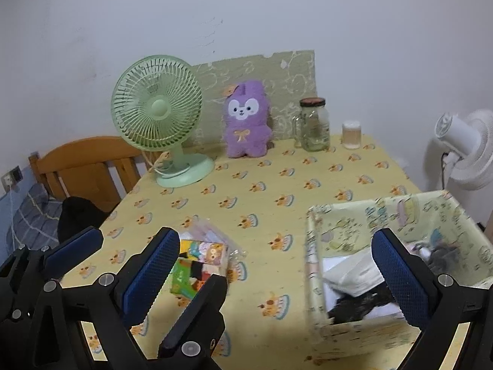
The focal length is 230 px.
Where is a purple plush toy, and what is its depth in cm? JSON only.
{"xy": [248, 134], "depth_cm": 63.9}
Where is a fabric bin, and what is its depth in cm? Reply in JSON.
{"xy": [338, 230], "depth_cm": 27.4}
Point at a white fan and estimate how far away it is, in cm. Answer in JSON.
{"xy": [470, 146], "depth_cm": 55.3}
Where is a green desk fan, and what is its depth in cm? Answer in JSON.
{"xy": [156, 98], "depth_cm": 42.5}
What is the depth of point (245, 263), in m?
0.32
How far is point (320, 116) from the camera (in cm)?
61.5
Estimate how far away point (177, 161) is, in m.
0.60
